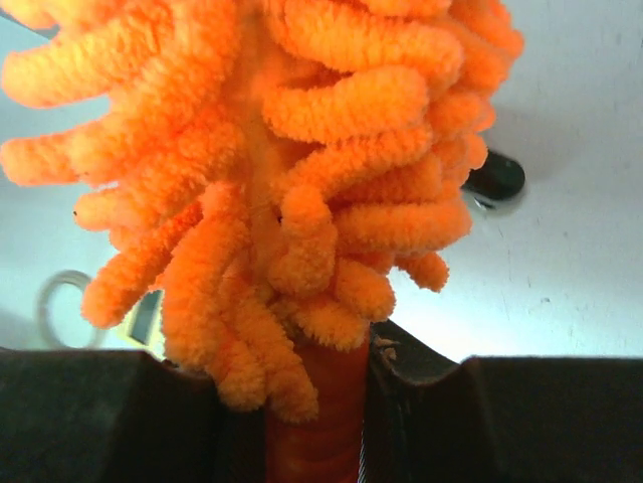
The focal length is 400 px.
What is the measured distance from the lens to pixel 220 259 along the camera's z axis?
0.069 m

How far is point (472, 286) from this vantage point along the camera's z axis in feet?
0.977

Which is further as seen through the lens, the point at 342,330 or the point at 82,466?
the point at 342,330

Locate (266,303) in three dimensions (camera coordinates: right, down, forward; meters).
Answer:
(-0.010, 0.011, 0.077)

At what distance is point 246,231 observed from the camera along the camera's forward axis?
7.3 centimetres

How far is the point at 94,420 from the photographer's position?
0.103ft

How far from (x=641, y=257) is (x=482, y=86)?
0.871 ft

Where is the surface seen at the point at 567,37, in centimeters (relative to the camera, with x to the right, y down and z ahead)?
(17.1, -14.4, 27.3)

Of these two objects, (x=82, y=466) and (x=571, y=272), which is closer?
(x=82, y=466)

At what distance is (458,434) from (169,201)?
0.170ft

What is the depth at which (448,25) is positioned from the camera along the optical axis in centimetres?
6.9

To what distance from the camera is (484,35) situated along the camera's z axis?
0.081 metres

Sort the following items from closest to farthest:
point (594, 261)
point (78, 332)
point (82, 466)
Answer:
1. point (82, 466)
2. point (594, 261)
3. point (78, 332)

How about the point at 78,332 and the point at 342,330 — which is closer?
the point at 342,330

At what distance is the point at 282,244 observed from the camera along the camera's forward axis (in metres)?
0.075

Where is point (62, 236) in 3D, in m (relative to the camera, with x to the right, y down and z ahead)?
(-0.276, -0.010, 0.423)

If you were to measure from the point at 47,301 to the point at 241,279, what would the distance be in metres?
0.455

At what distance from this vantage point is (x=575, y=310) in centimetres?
27.7

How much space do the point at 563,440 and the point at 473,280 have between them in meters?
0.283

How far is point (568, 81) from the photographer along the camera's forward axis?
27.4 centimetres

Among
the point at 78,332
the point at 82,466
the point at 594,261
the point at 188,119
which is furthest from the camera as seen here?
the point at 78,332

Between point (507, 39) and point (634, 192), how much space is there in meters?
0.248

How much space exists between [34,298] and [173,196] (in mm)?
482
